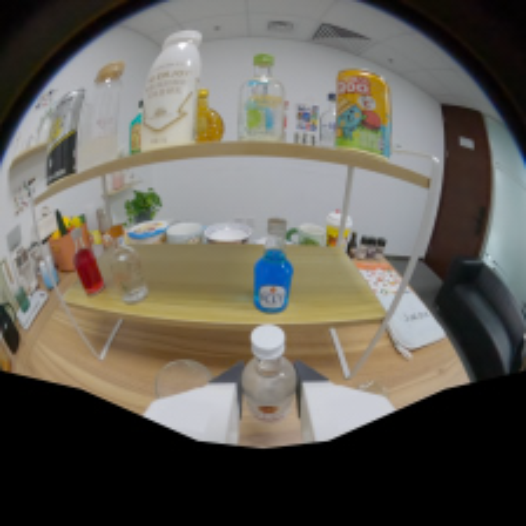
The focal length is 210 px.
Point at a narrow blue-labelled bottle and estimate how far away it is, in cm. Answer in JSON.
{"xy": [273, 273], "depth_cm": 19.8}
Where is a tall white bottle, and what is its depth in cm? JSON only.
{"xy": [174, 109], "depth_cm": 11.7}
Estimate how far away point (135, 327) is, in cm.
37.2
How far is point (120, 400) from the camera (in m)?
0.218
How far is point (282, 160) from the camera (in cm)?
174.8
